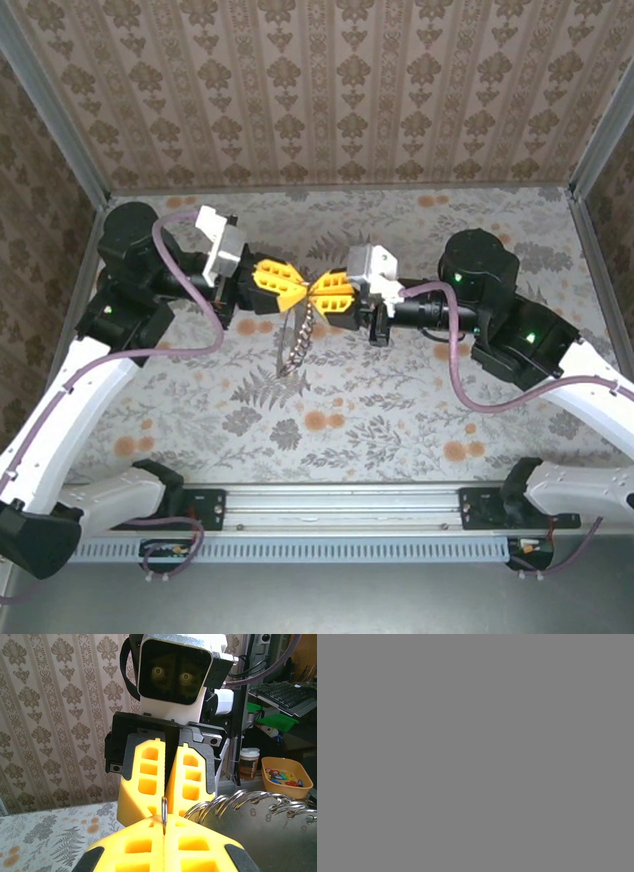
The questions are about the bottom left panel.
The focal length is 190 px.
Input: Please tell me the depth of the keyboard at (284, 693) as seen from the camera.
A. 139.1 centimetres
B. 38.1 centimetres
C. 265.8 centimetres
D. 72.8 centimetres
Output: D
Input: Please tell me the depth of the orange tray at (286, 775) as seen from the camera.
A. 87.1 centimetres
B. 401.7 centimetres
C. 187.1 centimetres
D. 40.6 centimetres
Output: A
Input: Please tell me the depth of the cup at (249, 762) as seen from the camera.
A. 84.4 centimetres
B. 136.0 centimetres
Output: A
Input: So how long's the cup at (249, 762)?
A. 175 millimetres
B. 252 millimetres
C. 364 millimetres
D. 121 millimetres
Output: D
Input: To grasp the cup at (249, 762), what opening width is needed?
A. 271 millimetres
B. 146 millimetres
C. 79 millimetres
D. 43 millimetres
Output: C
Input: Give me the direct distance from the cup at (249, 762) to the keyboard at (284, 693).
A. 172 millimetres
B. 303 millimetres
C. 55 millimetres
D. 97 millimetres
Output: B
